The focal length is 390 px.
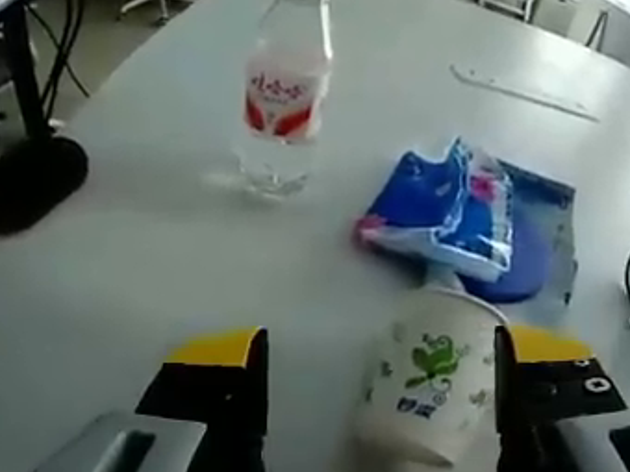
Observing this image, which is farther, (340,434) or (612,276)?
(612,276)

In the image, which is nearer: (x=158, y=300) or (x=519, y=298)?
(x=158, y=300)

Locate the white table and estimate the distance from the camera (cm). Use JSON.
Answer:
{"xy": [130, 256], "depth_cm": 24.3}

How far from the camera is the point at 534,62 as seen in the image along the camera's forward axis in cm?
66.7

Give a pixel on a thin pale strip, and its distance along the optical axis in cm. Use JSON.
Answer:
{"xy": [519, 86], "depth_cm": 54.9}

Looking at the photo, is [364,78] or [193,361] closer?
[193,361]

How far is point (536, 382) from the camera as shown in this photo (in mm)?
74

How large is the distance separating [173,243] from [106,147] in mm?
124

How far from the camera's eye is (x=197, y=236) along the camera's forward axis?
0.27 m

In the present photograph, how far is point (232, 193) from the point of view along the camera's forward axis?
29.6 cm

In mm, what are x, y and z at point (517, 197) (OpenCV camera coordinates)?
(190, -32, 332)

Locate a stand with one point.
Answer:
(36, 180)

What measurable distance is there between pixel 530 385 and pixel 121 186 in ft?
0.96

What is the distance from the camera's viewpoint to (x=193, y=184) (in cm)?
29.5

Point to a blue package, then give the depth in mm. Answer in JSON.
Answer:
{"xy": [467, 210], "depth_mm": 277}

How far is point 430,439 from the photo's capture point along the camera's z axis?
15.0 centimetres

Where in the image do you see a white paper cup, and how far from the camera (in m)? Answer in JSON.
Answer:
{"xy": [427, 380], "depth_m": 0.164}

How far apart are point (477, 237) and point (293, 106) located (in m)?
0.15

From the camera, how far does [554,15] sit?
2.61 metres

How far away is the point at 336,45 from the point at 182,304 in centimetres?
43.4

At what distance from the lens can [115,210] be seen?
0.26 m

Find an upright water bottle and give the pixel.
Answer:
(288,80)

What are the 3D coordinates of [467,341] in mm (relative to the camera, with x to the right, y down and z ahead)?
(70, 53, 172)
